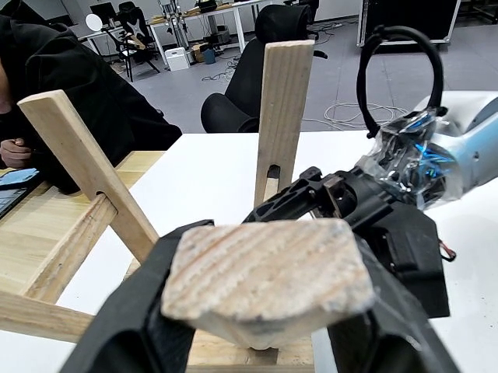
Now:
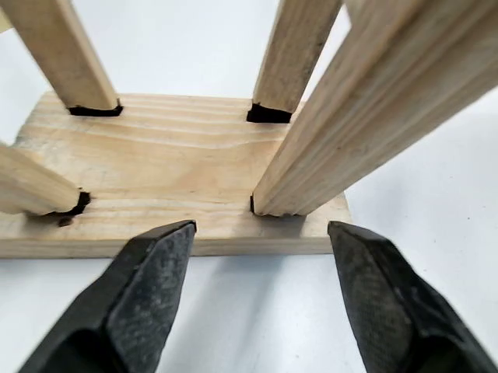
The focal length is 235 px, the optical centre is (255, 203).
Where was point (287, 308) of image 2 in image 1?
out of view
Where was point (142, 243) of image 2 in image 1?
on the gripper
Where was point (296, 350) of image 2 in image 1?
out of view
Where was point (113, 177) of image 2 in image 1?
hidden
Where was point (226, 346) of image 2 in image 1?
out of view
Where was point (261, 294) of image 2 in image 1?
out of view
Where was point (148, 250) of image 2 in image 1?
on the gripper
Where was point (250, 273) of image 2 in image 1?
out of view
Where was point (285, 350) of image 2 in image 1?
out of view
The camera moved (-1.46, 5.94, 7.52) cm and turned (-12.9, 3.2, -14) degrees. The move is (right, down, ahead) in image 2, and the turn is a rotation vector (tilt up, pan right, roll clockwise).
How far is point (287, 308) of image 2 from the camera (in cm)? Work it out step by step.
In image 1: out of view, so can't triangulate
Depth by eye ≈ 14.2 cm
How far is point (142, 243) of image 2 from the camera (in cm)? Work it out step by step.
In image 1: it moves with the camera, so can't triangulate
Depth by eye ≈ 6.8 cm
